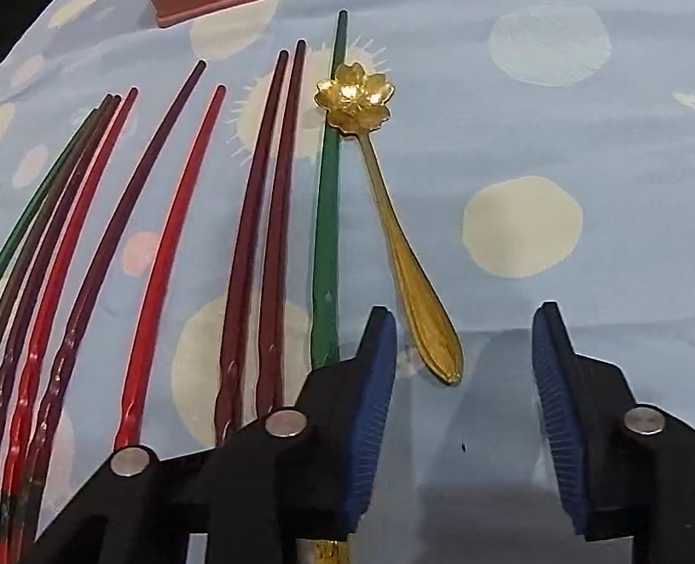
Which one's nearer, the gold flower spoon at pixel 379,175 or the surface at 346,347? Answer: The surface at 346,347
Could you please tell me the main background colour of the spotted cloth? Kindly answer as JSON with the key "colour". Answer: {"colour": "light blue"}
i need the depth for the surface at 356,230
Measure in cm. Spell it out. Answer: Sixteen centimetres
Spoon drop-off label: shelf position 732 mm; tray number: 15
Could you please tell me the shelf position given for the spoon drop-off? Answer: The shelf position for the spoon drop-off is 732 mm.
what is distance of the surface at 410,550 to the camera
Measure in cm. Spell it out. Answer: Twelve centimetres
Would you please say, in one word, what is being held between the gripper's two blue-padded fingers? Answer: Nothing
Depth comparison between the surface at 655,325 and the surface at 163,369: which is farther? Answer: The surface at 163,369
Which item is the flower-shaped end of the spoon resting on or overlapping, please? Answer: The green chopstick
